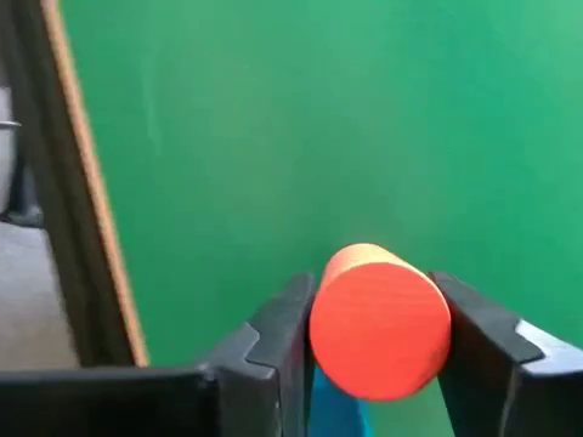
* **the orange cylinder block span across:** 3.0 cm
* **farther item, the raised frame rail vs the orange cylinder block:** The raised frame rail
